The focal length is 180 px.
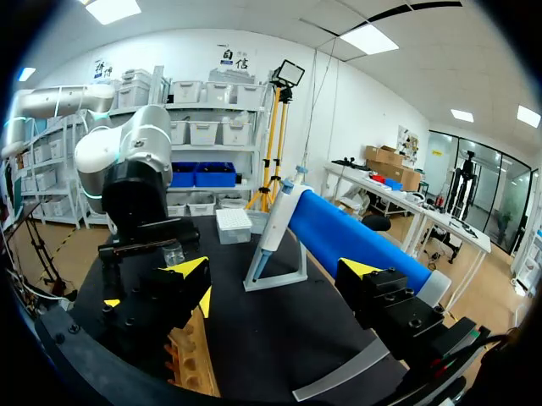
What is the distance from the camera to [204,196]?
2.10 meters

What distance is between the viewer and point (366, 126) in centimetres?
283.2

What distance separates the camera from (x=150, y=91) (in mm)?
1192

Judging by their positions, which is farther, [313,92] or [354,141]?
[354,141]

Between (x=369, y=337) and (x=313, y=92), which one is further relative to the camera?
(x=313, y=92)

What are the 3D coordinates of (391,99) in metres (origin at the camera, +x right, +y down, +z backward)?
(2.534, -2.140, -2.819)

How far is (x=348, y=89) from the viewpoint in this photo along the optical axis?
2447 mm

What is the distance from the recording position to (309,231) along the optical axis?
0.789 ft

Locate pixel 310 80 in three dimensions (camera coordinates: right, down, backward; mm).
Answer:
(530, -1747, -2212)

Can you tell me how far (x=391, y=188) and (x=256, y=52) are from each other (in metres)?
2.42

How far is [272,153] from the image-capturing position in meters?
2.35

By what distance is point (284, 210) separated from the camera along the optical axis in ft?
0.88

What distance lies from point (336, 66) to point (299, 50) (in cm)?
70.7

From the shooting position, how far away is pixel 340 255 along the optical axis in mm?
183

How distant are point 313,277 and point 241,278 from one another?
0.19 metres

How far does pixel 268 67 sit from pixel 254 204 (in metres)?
1.86

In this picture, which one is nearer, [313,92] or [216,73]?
[216,73]

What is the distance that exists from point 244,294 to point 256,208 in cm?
175.7

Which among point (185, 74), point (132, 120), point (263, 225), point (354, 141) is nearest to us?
point (132, 120)

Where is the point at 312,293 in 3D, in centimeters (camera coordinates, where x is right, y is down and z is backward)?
(9.2, 23.6, -39.1)

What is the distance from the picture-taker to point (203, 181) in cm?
166.7

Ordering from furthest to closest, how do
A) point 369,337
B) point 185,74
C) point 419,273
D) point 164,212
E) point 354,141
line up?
point 354,141
point 185,74
point 369,337
point 164,212
point 419,273

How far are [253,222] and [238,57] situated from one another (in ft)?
7.46
